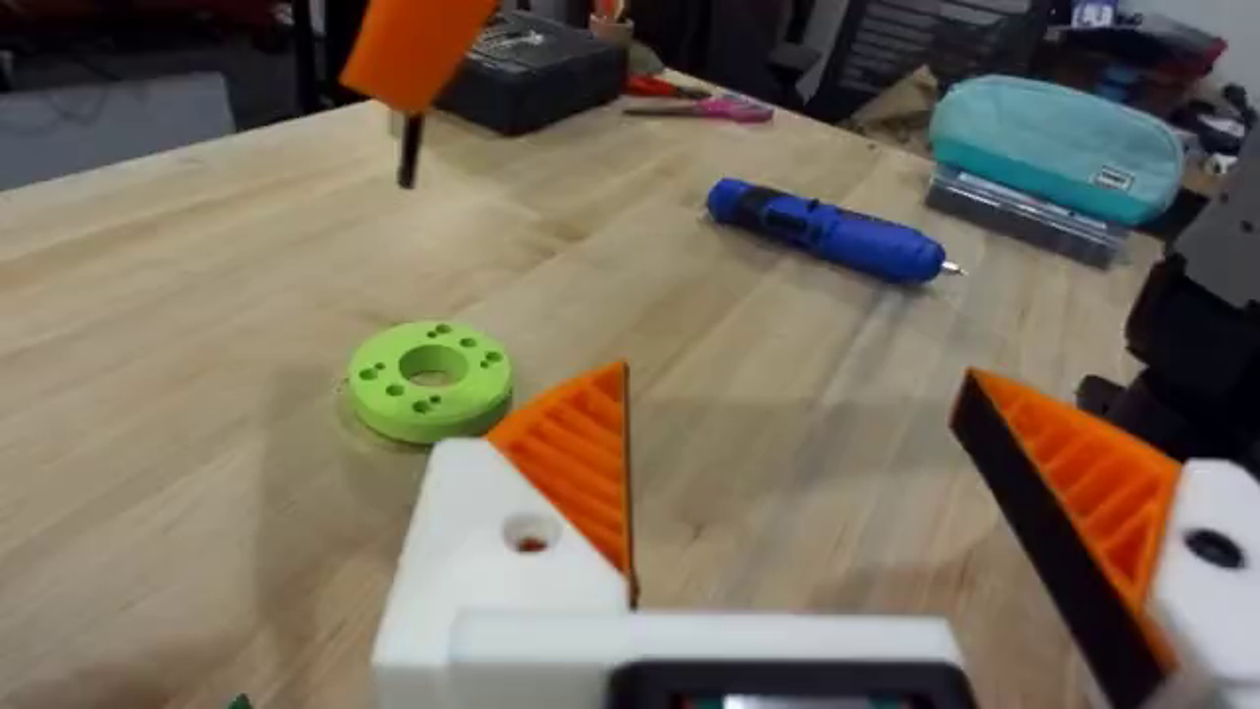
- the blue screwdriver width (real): 0.04 m
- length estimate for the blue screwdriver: 0.24 m
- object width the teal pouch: 0.12 m
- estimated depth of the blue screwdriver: 0.60 m
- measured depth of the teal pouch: 0.73 m
